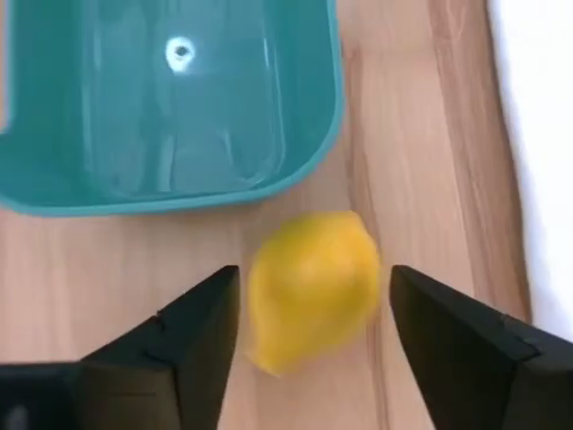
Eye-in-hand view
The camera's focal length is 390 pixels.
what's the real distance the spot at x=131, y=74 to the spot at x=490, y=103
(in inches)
Approximately 6.1in.

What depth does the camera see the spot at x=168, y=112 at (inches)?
Approximately 6.3in.

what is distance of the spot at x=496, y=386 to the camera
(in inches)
Approximately 2.5in.

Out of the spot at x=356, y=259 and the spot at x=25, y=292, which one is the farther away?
The spot at x=25, y=292.

